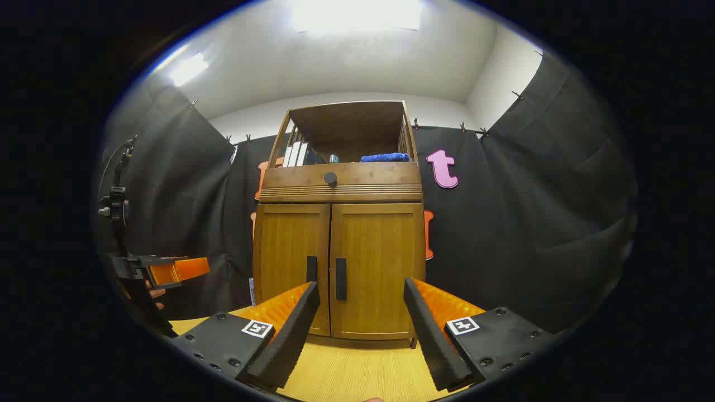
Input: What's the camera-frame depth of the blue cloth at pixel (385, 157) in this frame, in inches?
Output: 24.9 in
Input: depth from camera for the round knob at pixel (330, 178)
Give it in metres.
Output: 0.549 m
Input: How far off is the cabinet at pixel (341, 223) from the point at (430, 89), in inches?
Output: 108.6 in
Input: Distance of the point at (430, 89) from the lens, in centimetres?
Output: 199.9 cm
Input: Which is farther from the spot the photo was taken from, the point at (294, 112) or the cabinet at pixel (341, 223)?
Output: The point at (294, 112)
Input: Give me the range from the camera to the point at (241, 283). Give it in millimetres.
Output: 974 mm
